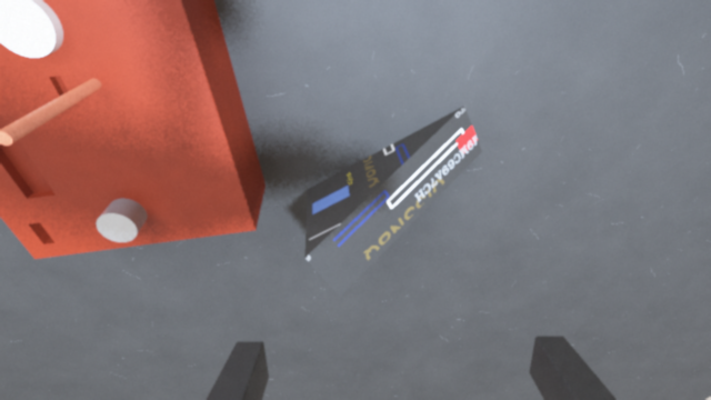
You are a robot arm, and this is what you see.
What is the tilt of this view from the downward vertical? 35 deg
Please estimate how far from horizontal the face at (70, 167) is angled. 0 deg
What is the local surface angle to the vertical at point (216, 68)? 0 deg
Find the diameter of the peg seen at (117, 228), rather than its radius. 0.02m
